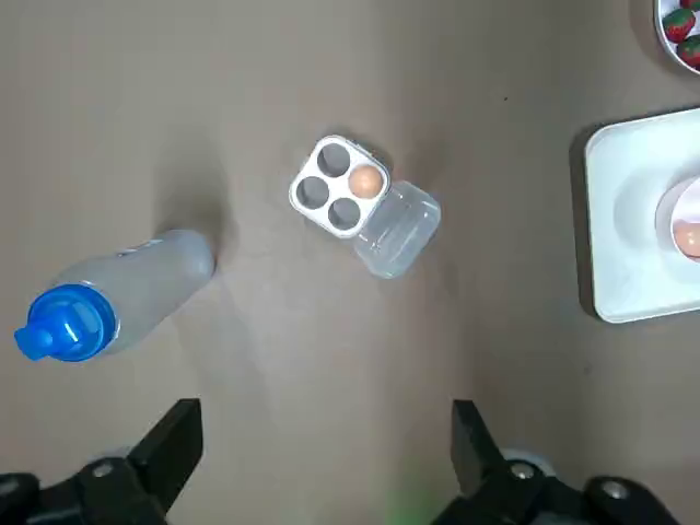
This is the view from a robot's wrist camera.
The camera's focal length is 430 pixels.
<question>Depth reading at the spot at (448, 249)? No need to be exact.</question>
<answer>57 centimetres</answer>
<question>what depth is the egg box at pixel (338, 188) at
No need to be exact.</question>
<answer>52 centimetres</answer>
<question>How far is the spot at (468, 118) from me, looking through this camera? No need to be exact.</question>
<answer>53 centimetres</answer>
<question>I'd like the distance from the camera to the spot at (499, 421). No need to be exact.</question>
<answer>63 centimetres</answer>
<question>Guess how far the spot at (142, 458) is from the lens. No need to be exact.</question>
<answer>11 centimetres</answer>
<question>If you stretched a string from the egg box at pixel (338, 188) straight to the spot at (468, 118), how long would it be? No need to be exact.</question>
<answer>19 centimetres</answer>
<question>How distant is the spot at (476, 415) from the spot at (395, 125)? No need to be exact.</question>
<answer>47 centimetres</answer>
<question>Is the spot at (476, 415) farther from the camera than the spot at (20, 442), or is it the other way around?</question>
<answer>the spot at (20, 442)</answer>
